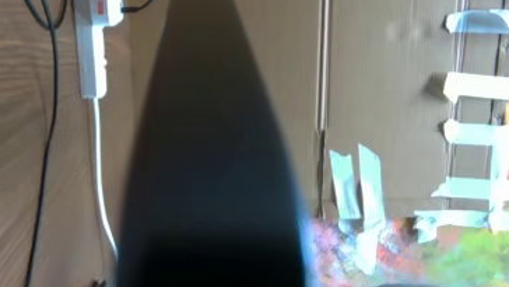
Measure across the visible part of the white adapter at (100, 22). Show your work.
Physical size ≈ 5.9 cm
Edges: (76, 24), (119, 21)
Size in the image = √((119 - 76)² + (24 - 21)²) = 43 px
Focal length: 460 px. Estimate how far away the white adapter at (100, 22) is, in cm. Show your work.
Distance from the camera = focal length · physical size / size in the image = 460 · 5.9 / 43 = 63.1 cm
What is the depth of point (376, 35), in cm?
101.4
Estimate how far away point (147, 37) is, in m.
1.03
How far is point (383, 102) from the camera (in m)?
1.04
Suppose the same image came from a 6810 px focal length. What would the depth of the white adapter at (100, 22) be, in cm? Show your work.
Distance from the camera = focal length · physical size / size in the image = 6810 · 5.9 / 43 = 934.4 cm
